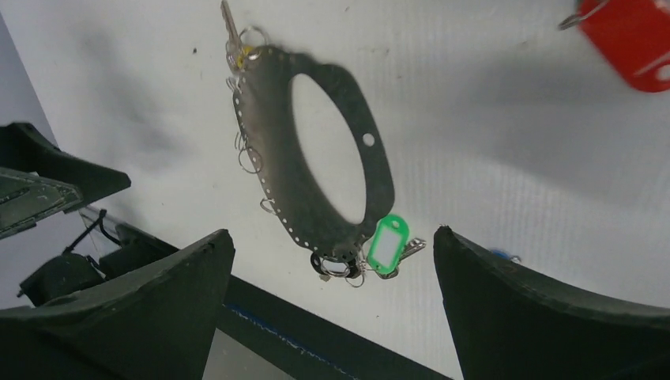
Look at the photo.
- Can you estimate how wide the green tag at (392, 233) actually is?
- 2.2 cm
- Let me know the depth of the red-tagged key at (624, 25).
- 12.6 cm
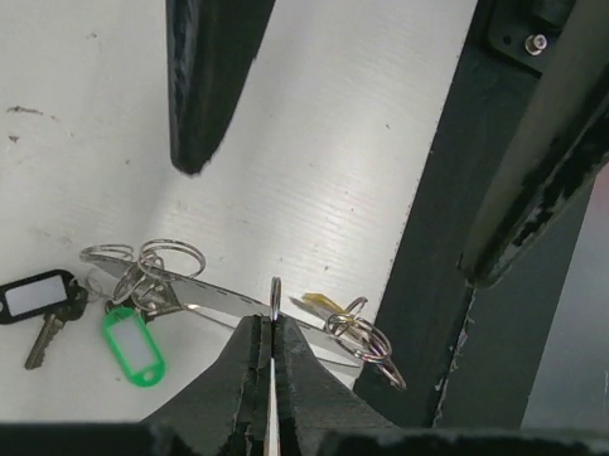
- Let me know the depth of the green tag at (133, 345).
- 30.7 cm
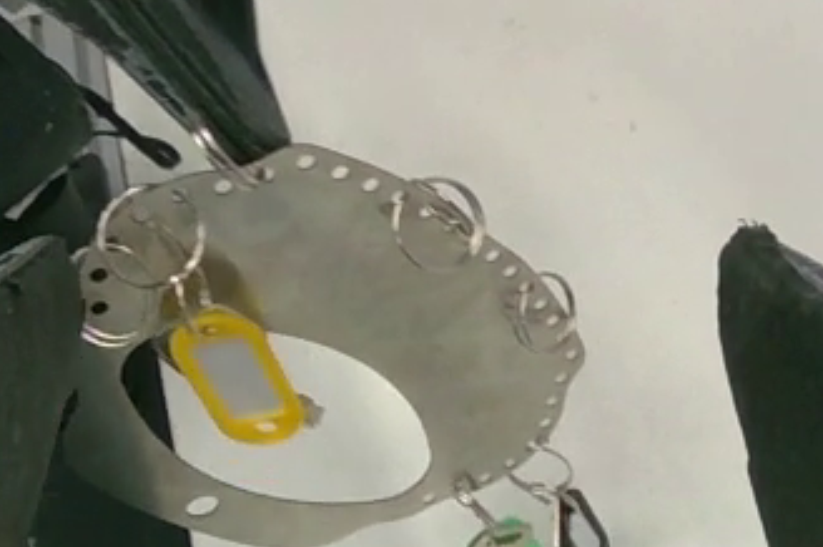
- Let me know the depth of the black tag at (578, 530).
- 40.8 cm
